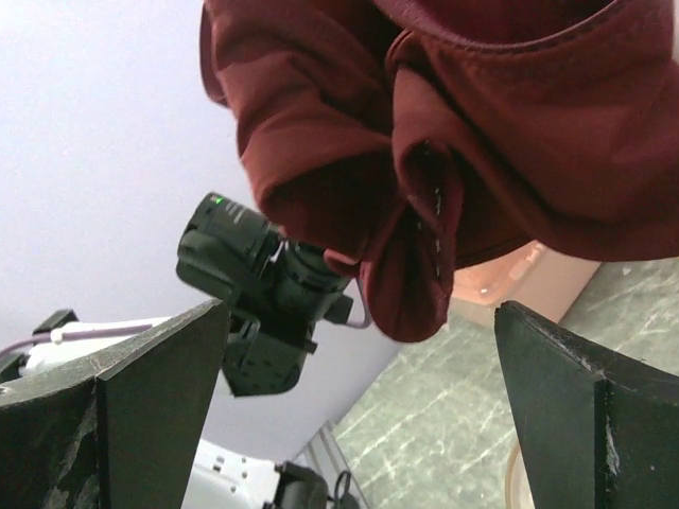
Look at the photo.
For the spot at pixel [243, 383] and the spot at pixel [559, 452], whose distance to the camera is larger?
the spot at pixel [243, 383]
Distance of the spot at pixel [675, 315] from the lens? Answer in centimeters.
44.2 centimetres
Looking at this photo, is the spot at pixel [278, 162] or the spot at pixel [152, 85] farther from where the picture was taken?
the spot at pixel [152, 85]
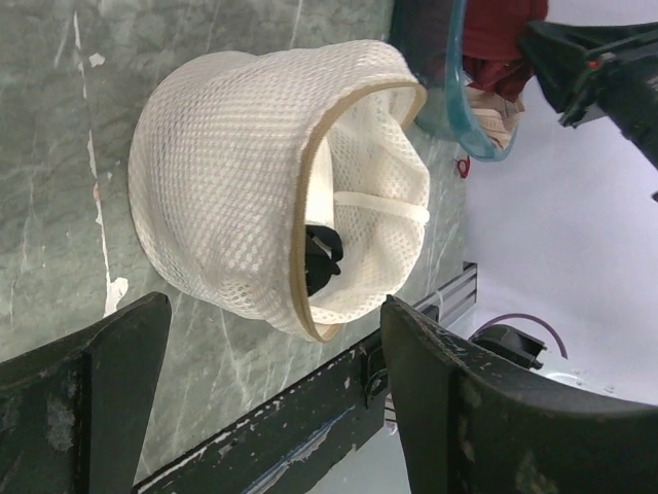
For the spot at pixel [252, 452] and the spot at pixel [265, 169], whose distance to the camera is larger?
the spot at pixel [252, 452]
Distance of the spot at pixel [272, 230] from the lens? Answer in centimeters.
16.0 centimetres
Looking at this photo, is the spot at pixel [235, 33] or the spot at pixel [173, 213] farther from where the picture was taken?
the spot at pixel [235, 33]
